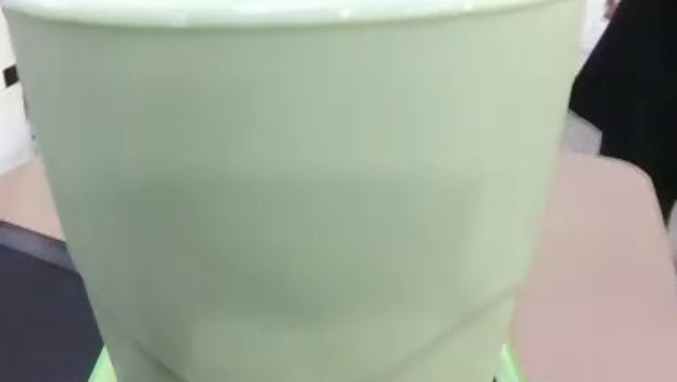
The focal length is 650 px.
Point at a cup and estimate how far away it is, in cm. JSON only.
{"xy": [297, 217], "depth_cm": 6.5}
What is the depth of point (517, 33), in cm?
6.2
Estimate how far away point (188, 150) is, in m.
0.062
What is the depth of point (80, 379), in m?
0.333
